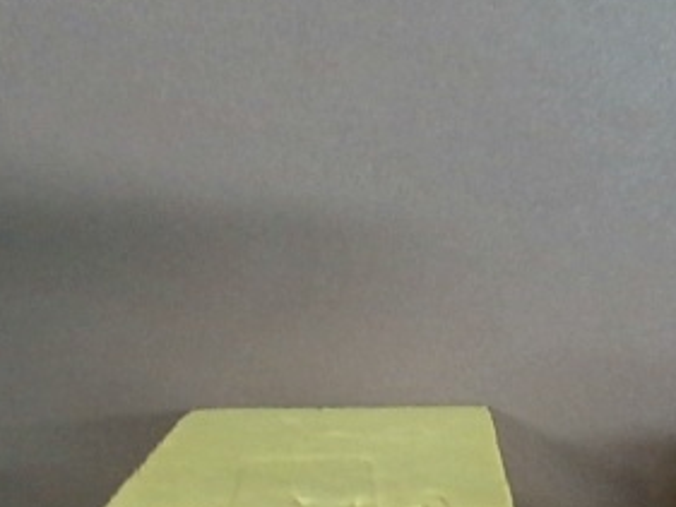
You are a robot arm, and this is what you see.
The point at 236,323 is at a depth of 196 mm.
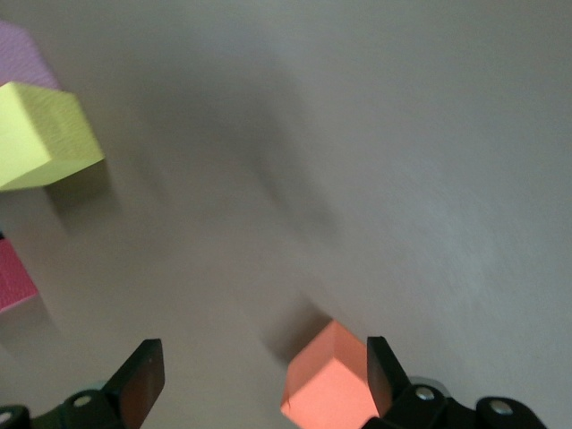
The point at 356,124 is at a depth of 267 mm.
